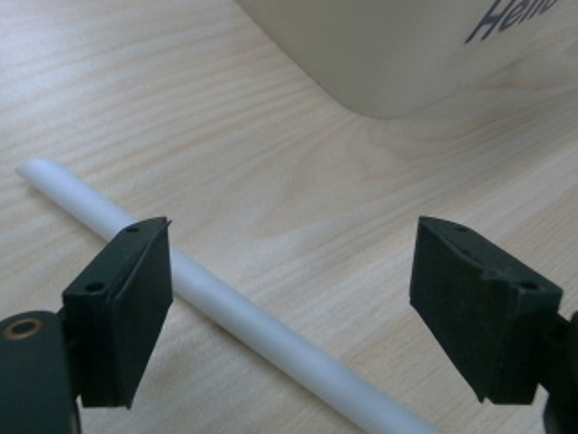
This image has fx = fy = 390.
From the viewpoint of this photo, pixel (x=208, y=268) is 0.140 m away.
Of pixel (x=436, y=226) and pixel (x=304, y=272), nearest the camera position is pixel (x=436, y=226).
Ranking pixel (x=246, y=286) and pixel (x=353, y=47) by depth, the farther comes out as pixel (x=353, y=47).
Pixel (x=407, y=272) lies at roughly 0.155 m from the camera.
